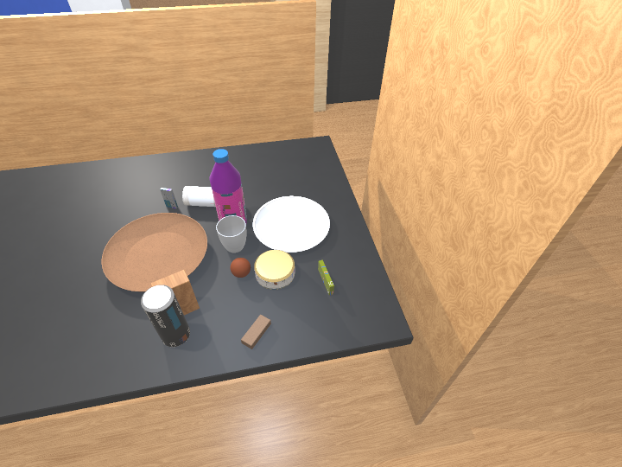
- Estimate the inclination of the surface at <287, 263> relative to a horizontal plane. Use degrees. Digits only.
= 1
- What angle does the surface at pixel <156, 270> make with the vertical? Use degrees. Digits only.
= 90
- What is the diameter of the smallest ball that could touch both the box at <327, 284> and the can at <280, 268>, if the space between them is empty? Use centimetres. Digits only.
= 5.1
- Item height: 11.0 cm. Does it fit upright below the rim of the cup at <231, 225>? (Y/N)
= N
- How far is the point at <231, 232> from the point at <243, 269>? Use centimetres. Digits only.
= 12.3
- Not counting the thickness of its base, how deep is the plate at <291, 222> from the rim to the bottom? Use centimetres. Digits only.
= 1.1
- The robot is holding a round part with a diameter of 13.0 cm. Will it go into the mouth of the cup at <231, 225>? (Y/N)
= N
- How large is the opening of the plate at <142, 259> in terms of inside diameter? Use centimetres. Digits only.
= 21.7
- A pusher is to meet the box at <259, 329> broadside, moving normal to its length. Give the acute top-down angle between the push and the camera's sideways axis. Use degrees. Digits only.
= 30
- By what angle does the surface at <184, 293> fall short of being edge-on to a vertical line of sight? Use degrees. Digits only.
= 0
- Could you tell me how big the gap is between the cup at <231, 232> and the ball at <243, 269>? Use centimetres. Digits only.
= 3.1
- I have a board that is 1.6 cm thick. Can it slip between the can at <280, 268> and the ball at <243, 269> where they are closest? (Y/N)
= N
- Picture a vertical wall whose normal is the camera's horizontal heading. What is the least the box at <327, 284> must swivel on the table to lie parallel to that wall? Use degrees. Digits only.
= 72
